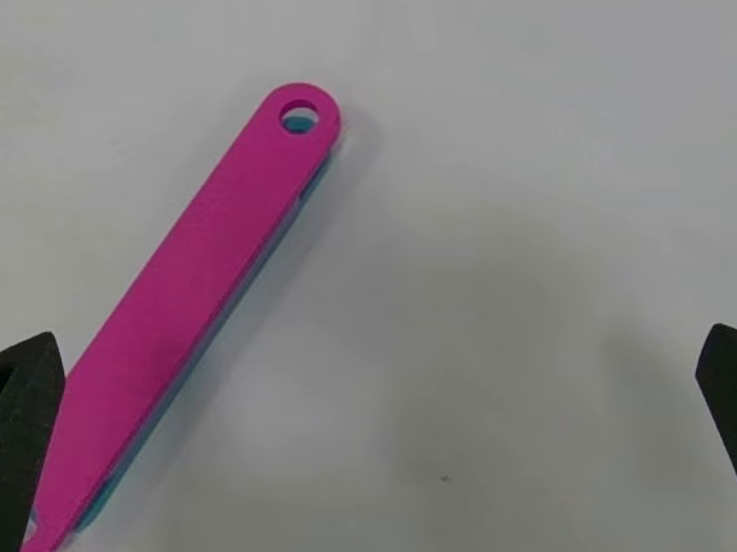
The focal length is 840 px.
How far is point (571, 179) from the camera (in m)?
0.207
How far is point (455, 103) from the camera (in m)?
0.213
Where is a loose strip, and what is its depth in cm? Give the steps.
Pixel: (189, 305)
Edges: (123, 296), (205, 351)
Span in the image = √((205 − 123)² + (351 − 296)²) = 99 px
Physical span ≈ 2.2 cm
Depth = focal length × physical span / span in the image = 840 × 2.2 / 99 = 18.7 cm
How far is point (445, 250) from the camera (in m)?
0.202
